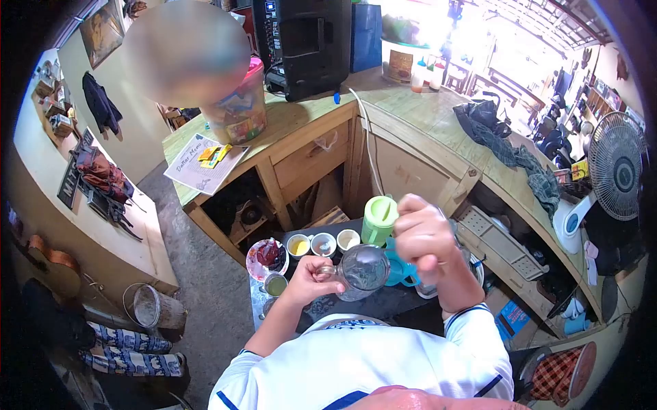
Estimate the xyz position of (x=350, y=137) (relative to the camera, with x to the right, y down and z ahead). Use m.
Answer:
(0.088, -0.302, 0.998)

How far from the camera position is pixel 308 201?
3.636ft

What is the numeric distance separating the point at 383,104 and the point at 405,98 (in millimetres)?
141

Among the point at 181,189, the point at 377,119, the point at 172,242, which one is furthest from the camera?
the point at 172,242

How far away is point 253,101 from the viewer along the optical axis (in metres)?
0.589

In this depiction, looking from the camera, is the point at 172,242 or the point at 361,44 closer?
the point at 361,44

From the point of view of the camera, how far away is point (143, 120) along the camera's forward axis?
186.3 centimetres

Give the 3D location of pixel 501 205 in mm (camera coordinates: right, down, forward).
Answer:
(862, 31, 828)

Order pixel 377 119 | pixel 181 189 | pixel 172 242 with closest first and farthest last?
pixel 181 189 → pixel 377 119 → pixel 172 242

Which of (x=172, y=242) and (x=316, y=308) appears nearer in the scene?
(x=316, y=308)

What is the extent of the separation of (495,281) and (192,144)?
1.908 m

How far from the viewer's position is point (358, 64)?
0.969 meters

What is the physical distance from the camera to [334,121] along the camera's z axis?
820 millimetres

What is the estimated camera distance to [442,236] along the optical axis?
0.187m

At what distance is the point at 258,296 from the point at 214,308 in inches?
41.20

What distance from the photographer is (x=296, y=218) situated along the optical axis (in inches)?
42.59

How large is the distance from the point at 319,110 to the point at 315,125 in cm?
6.6

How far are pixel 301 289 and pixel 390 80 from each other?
3.501 feet

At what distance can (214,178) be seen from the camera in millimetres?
573

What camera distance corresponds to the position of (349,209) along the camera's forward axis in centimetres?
144.5

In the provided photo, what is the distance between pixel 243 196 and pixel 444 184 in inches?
34.77

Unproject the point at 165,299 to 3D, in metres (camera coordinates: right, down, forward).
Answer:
(-1.256, 0.745, 1.074)
